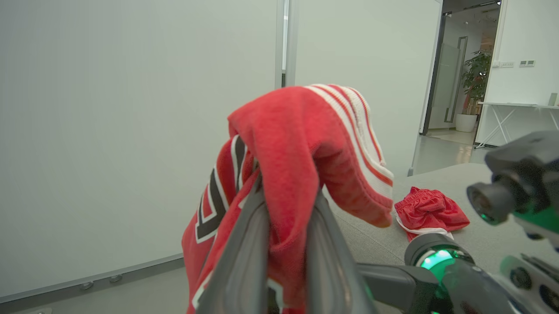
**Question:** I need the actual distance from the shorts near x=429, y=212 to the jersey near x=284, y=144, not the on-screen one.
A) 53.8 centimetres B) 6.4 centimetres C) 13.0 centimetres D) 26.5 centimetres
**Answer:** A) 53.8 centimetres

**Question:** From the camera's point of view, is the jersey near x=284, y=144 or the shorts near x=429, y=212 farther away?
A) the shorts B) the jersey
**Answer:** A) the shorts

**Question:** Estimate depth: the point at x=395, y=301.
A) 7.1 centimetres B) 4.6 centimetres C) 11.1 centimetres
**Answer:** C) 11.1 centimetres

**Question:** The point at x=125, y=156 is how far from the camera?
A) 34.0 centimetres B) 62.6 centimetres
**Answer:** B) 62.6 centimetres

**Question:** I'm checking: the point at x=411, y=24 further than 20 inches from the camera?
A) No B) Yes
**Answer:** B) Yes

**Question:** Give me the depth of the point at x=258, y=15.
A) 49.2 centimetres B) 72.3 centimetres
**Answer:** B) 72.3 centimetres

